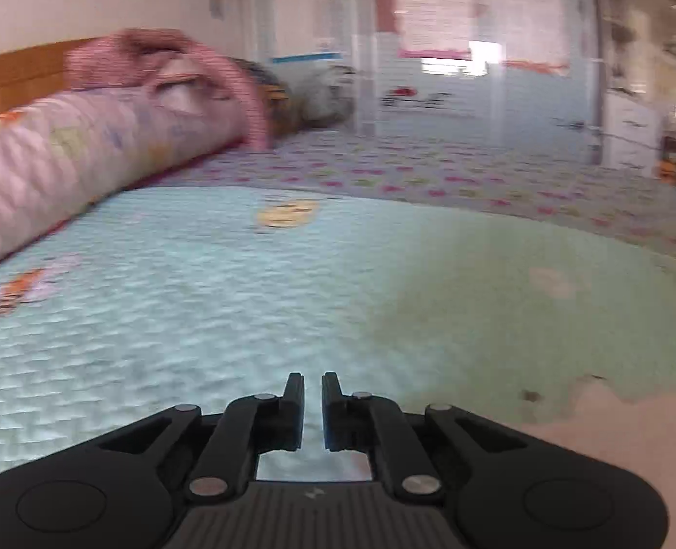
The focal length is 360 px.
Q: Which is at a greater distance from the camera, the surface at column 527, row 57 or the surface at column 284, row 441?
A: The surface at column 527, row 57.
Q: is the camera less than 30 cm away from the surface at column 86, row 111
(yes/no)
A: No.
Q: how far away is the surface at column 615, row 379 from the camera in this shot
A: The surface at column 615, row 379 sits about 20.0 cm away.
Q: Compare the depth of the surface at column 360, row 29 and the surface at column 165, row 179. Which is farther?
A: The surface at column 360, row 29 sits farther back.
Q: how far the surface at column 165, row 179 from the surface at column 360, row 29
A: Somewhere around 156.5 cm.
Q: Q: distance between the surface at column 527, row 57 and the surface at column 86, row 111?
A: Best guess: 196.9 cm.
